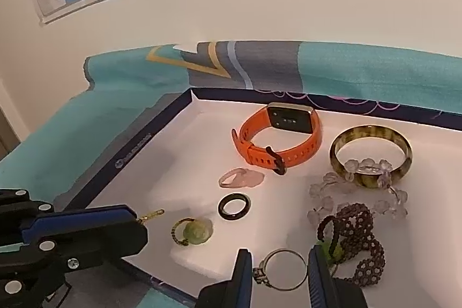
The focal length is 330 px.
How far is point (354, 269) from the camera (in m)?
0.178
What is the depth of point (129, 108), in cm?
39.1
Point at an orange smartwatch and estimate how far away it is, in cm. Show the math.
Pixel: (286, 118)
Edge pixels: (244, 159), (317, 114)
Size in pixels = √((317 - 244)² + (159 - 114)²) = 86 px
Real size ≈ 6.8 cm
Distance = focal length × real size / size in pixels = 330 × 6.8 / 86 = 26.1 cm
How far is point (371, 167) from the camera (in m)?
0.218
